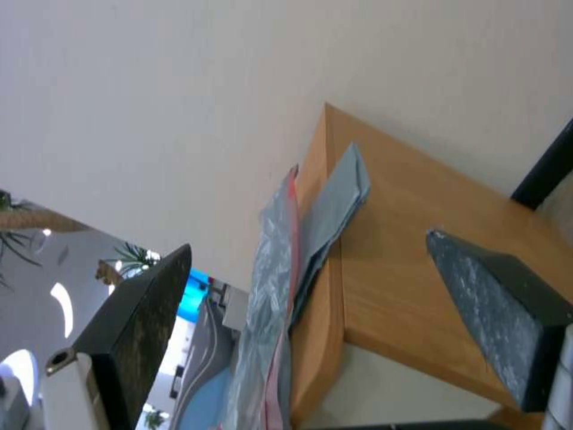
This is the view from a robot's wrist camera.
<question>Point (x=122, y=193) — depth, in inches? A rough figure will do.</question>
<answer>~25 inches</answer>
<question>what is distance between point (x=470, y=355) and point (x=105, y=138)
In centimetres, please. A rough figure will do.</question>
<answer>~64 centimetres</answer>
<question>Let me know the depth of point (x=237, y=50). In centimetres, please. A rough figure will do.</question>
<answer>~48 centimetres</answer>
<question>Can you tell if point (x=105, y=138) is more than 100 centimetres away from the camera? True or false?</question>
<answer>False</answer>
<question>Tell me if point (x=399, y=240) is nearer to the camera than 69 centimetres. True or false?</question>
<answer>True</answer>
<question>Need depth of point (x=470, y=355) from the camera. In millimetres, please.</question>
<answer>~250 millimetres</answer>
